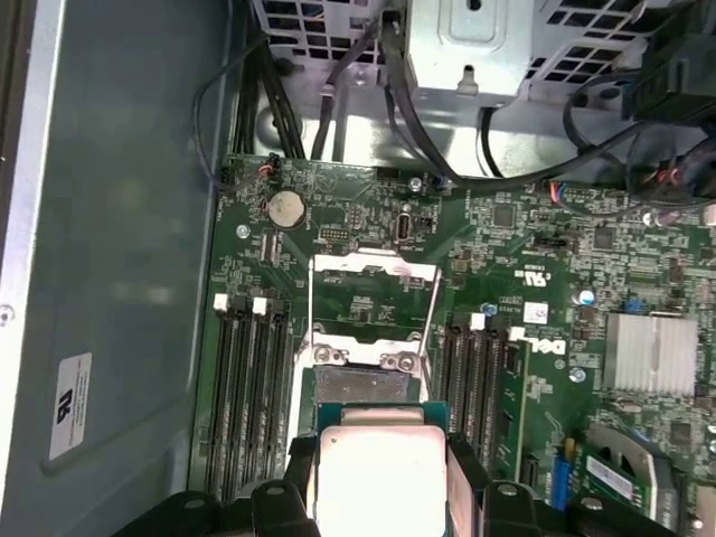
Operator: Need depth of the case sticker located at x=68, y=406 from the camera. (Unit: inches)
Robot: Roughly 5.4 in.
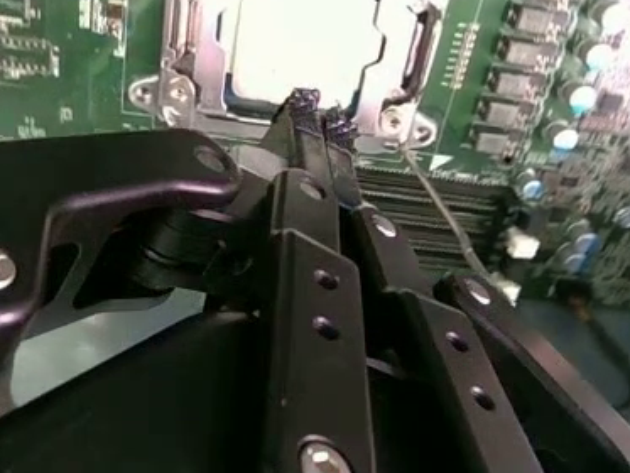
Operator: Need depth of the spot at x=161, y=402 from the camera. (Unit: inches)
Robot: Roughly 2.8 in.
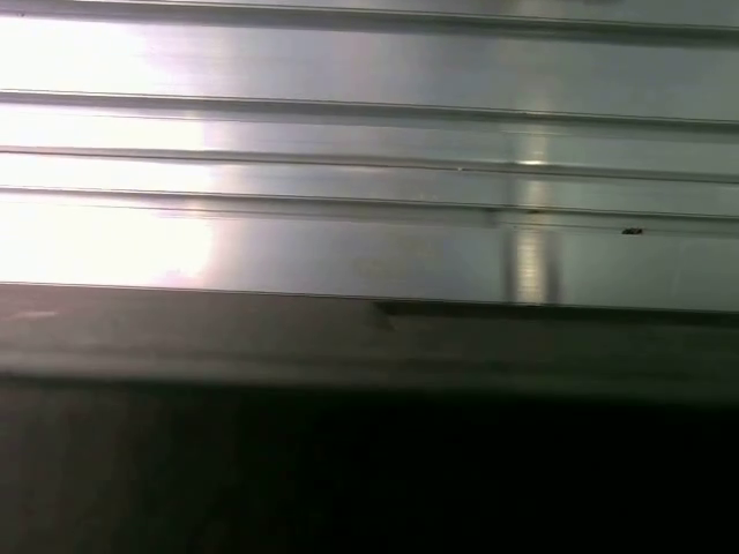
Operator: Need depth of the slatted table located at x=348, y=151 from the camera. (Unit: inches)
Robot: Roughly 7.7 in.
